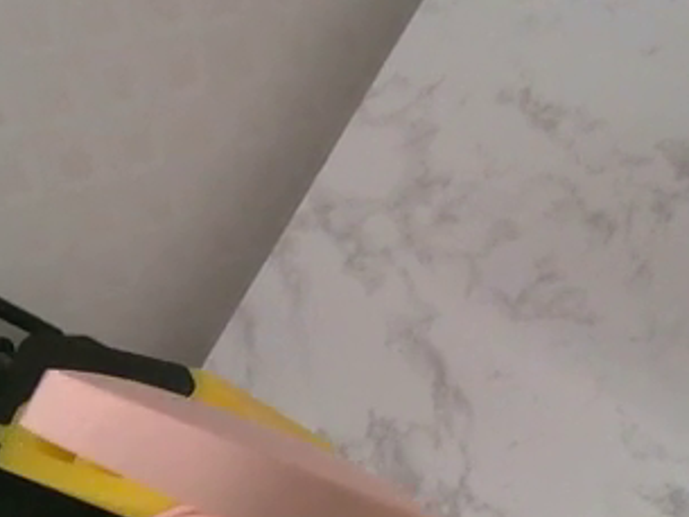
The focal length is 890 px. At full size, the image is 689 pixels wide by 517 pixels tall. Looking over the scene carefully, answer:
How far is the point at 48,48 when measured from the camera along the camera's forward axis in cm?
64.4

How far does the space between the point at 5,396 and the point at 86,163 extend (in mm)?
550

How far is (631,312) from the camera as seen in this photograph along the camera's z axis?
0.458m

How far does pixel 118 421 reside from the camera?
0.096m

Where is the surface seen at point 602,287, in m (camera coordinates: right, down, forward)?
(0.139, 0.016, 0.477)

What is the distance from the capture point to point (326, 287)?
650mm

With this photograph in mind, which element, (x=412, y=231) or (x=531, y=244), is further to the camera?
(x=412, y=231)

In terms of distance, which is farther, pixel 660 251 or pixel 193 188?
pixel 193 188

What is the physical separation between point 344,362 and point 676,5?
302mm

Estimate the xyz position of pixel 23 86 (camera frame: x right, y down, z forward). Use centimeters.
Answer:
(-22.9, -12.1, 64.2)

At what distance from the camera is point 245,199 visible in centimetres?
76.4

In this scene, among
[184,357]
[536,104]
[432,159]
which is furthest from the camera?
[184,357]

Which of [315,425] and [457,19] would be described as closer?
[315,425]

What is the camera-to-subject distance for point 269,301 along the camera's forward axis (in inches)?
27.40

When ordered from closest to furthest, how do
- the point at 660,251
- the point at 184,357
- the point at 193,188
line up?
the point at 660,251
the point at 193,188
the point at 184,357

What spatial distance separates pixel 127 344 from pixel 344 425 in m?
0.258

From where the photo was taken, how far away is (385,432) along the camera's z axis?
1.790 feet

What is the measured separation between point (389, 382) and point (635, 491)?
18.8cm

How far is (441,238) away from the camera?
58.4 cm

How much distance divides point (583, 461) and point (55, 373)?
0.378 meters

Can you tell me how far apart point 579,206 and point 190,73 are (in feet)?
1.111

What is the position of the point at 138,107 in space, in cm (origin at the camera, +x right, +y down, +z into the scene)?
(-15.8, -11.5, 69.1)

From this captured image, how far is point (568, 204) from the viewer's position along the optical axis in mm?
520
